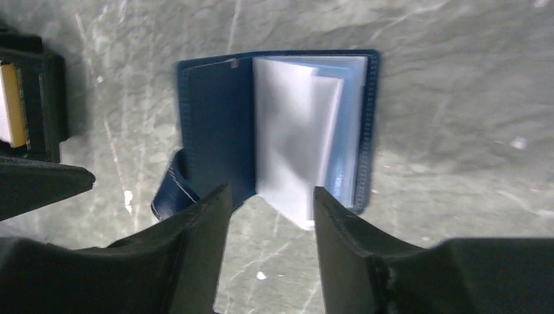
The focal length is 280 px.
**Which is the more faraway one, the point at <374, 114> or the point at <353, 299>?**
The point at <374, 114>.

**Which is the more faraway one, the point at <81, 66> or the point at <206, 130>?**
The point at <81, 66>.

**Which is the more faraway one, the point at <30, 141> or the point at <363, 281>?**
The point at <30, 141>.

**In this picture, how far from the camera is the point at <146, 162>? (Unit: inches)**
~11.2 inches.

